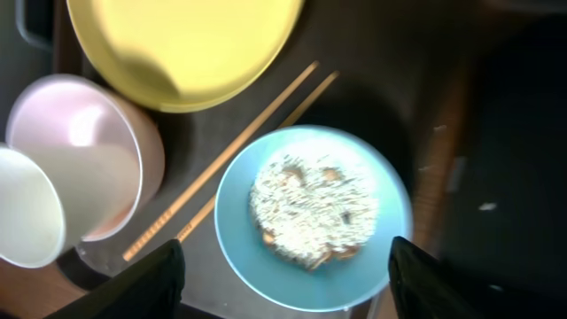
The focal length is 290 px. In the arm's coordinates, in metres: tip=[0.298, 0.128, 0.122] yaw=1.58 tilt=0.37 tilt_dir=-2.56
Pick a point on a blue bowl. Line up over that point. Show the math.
Blue bowl: pixel (328, 289)
Where the gripper would land: (314, 187)
Gap right in the image ≈ 0.012 m
Gap up in the image ≈ -0.067 m
Image right, in the arm's axes = (cos(yaw), sin(yaw)) = (cos(1.58), sin(1.58)) = (-0.009, 1.000)
Image up, in the arm's axes = (-sin(yaw), cos(yaw)) = (-1.000, -0.009)
Move = gap right * image right + gap up * image up = 0.012 * (-0.009, 1.000) + (-0.067) * (-1.000, -0.009) = (0.067, 0.013) m
Target = tip + move = (0.298, 0.128) + (0.067, 0.013) = (0.365, 0.141) m
Length of the move = sqrt(0.067^2 + 0.013^2) = 0.068 m
Lined up before the move (within 0.02 m)? 0.068 >= 0.02, so no
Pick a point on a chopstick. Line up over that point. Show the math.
Chopstick: pixel (136, 246)
Where the gripper would land: (314, 187)
Gap right in the image ≈ -0.166 m
Gap up in the image ≈ -0.068 m
Image right, in the arm's axes = (cos(yaw), sin(yaw)) = (cos(1.58), sin(1.58)) = (-0.009, 1.000)
Image up, in the arm's axes = (-sin(yaw), cos(yaw)) = (-1.000, -0.009)
Move = gap right * image right + gap up * image up = -0.166 * (-0.009, 1.000) + (-0.068) * (-1.000, -0.009) = (0.069, -0.165) m
Target = tip + move = (0.298, 0.128) + (0.069, -0.165) = (0.367, -0.037) m
Length of the move = sqrt(0.069^2 + (-0.165)^2) = 0.179 m
Lined up before the move (within 0.02 m)? 0.179 >= 0.02, so no
